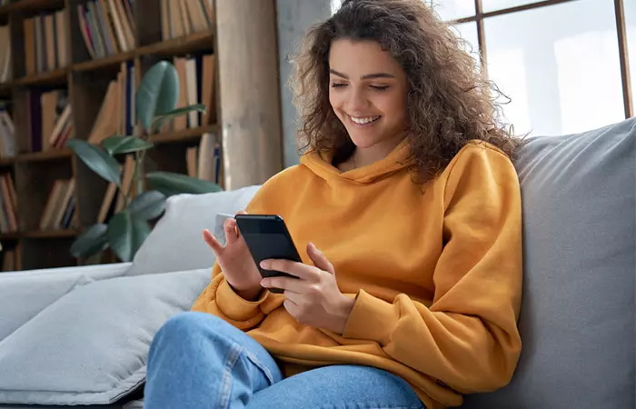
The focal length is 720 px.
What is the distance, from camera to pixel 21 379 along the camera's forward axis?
1.30 meters

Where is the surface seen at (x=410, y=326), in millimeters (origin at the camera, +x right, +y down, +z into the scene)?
(127, 168, 988)

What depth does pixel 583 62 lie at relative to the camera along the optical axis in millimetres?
2445

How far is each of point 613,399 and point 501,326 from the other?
17 cm

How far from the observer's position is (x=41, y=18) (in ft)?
11.6

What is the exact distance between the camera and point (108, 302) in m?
1.41

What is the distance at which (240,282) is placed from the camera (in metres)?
1.21

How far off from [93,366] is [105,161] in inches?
67.8

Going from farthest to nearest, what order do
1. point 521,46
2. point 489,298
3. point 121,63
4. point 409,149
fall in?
point 121,63, point 521,46, point 409,149, point 489,298

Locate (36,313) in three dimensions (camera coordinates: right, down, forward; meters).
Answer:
(-0.63, 0.24, 1.61)

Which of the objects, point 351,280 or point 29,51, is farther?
point 29,51

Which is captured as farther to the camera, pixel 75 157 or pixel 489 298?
pixel 75 157

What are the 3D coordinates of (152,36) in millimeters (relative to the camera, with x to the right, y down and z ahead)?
(-741, -749, 3207)

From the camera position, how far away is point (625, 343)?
3.20 feet

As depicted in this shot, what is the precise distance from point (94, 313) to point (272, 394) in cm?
61

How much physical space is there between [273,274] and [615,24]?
1819 millimetres

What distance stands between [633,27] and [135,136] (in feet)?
6.12

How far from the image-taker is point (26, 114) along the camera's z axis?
3.62m

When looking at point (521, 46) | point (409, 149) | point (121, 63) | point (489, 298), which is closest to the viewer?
point (489, 298)

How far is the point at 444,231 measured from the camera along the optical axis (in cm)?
112

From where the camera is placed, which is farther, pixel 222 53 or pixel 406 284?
pixel 222 53

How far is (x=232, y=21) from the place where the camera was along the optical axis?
113 inches

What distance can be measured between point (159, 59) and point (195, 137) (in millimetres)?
427
